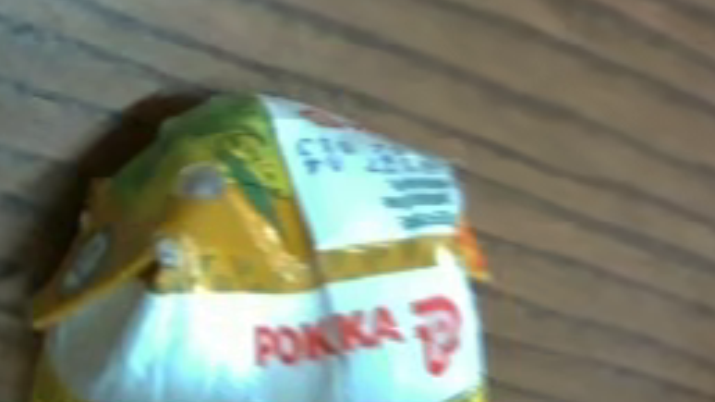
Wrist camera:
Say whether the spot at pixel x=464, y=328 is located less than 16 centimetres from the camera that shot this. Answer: Yep
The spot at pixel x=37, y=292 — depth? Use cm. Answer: Approx. 12.4 centimetres
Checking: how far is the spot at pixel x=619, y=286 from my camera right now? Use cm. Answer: Approx. 19.4 centimetres
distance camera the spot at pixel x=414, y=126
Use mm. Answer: Approx. 157 millimetres
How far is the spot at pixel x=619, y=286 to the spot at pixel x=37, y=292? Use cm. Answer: Approx. 12.0 centimetres
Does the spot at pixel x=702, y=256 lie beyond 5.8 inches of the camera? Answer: Yep
